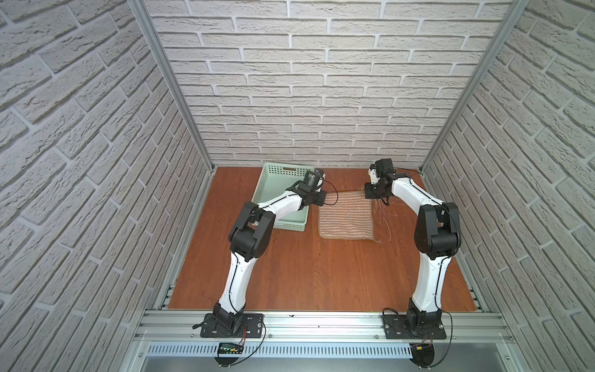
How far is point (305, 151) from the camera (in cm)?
119.2
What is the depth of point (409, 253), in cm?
92.6
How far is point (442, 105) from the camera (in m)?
0.99
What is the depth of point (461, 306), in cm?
80.3
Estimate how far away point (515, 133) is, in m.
0.72
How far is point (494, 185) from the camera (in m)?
0.80
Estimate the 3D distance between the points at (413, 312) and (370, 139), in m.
0.77
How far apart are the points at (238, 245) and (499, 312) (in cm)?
92.5
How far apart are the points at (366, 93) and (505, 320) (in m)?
0.97
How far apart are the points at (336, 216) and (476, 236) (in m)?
0.56
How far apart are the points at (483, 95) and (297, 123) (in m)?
0.75
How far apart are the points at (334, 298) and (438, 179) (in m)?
0.80
